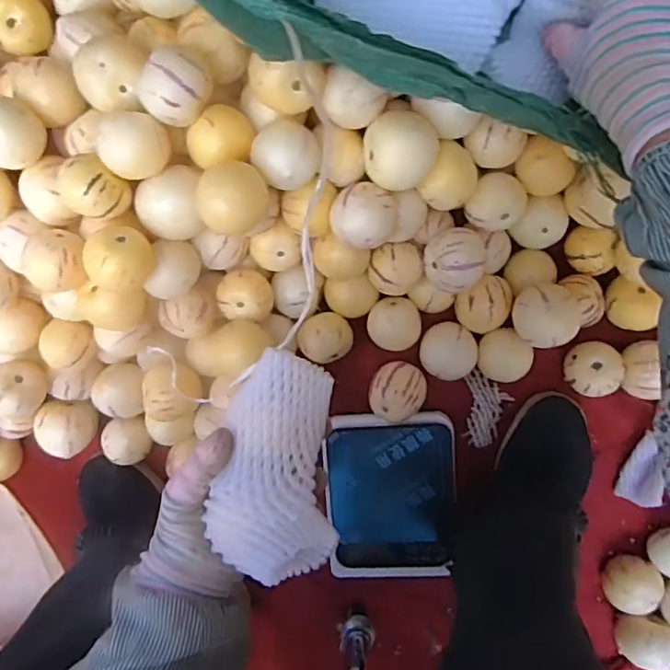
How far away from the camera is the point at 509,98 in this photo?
328 mm

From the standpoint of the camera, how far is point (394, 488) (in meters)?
0.557

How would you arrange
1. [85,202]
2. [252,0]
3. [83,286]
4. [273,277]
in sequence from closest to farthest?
[252,0], [85,202], [83,286], [273,277]

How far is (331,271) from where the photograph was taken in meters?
0.504

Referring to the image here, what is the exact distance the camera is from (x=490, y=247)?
518mm

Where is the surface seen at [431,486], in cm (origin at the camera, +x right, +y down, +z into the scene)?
(9.6, 15.1, 55.3)

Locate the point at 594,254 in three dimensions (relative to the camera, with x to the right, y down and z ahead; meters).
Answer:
(0.246, -0.076, 0.523)

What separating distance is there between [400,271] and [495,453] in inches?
8.40

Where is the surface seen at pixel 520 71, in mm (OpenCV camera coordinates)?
(130, -184, 388)

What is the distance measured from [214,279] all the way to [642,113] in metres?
0.370

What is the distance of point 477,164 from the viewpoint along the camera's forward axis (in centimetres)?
48.1

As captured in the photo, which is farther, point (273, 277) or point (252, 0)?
point (273, 277)

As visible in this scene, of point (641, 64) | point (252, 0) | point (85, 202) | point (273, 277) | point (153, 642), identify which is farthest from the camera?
point (273, 277)

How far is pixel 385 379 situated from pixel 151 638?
0.947 ft

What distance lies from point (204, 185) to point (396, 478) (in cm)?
33.3

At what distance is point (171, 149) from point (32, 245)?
136 mm

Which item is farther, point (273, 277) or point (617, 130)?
point (273, 277)

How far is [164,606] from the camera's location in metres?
0.351

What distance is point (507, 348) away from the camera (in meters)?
0.527

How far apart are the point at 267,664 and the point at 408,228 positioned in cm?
51.0

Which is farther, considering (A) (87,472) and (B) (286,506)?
(A) (87,472)

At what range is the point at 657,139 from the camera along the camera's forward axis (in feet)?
0.977

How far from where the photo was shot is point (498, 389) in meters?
0.561
